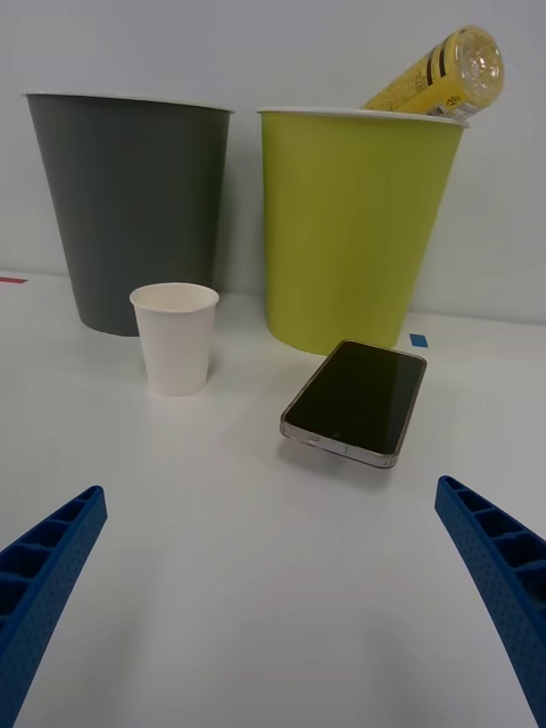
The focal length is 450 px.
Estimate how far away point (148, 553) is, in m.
0.245
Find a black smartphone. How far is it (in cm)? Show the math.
Position in the image: (363, 403)
Edge pixels: (308, 382), (409, 415)
Apparent size = √((409 − 308)² + (415 − 382)²) = 106 px
Physical size ≈ 7.8 cm
Distance from the camera = focal length × physical size ÷ apparent size = 450 × 7.8 ÷ 106 = 33.1 cm
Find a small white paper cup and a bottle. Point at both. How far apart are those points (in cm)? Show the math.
Small white paper cup: at (175, 332), depth ≈ 35.1 cm
Bottle: at (466, 72), depth ≈ 34.7 cm
Gap in the image plane ≈ 30.7 cm
Depth gap = 35.1 − 34.7 = 0.4 cm
Total distance = √(gap in the image plane² + depth gap²) = √(30.7² + 0.4²) = 30.7 cm
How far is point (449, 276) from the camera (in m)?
0.595
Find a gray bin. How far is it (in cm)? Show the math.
Position in the image: (125, 196)
Edge pixels: (108, 331), (129, 99)
Apparent size = √((129 − 108)² + (331 − 99)²) = 233 px
Physical size ≈ 23.0 cm
Distance from the camera = focal length × physical size ÷ apparent size = 450 × 23.0 ÷ 233 = 44.4 cm
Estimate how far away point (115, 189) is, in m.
0.402
